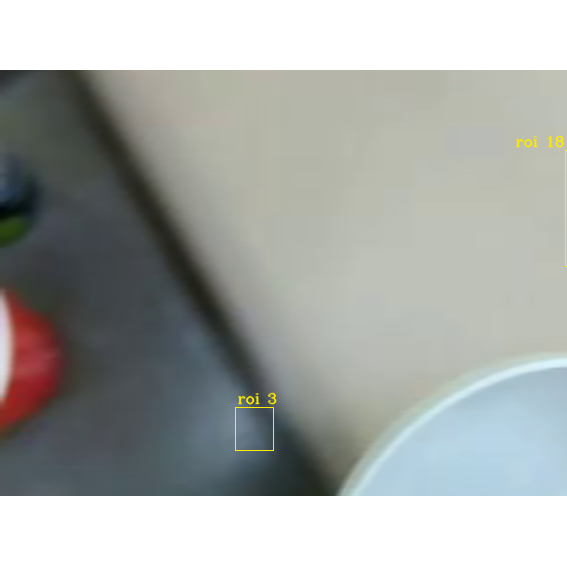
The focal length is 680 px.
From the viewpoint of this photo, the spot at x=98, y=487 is 35.0 centimetres away.
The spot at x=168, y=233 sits 36.8 centimetres from the camera.
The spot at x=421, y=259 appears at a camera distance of 36.5 centimetres.
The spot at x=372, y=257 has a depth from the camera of 36.6 centimetres.
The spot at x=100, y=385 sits 35.8 centimetres from the camera.
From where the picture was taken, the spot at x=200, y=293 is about 36.4 centimetres away.
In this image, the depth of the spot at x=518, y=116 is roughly 37.4 centimetres.
